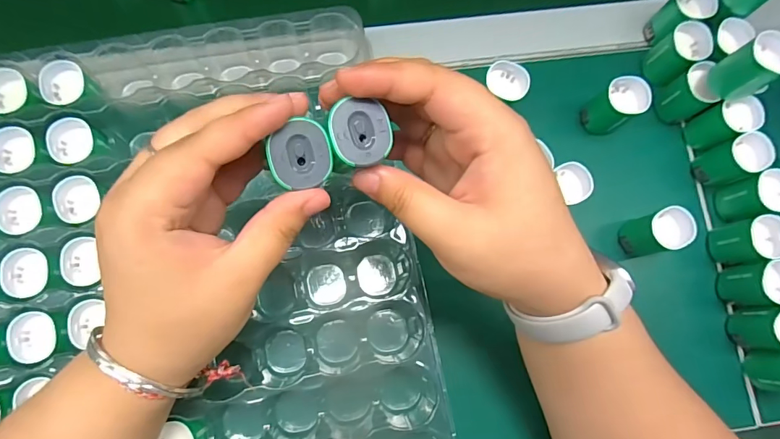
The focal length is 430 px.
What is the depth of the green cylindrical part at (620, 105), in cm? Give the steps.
Edges: (581, 123), (649, 85)
True span ≈ 5.8 cm
Span in pixels = √((649 − 581)² + (123 − 85)²) = 78 px
Distance from the camera = focal length × true span / span in pixels = 430 × 5.8 / 78 = 32.0 cm
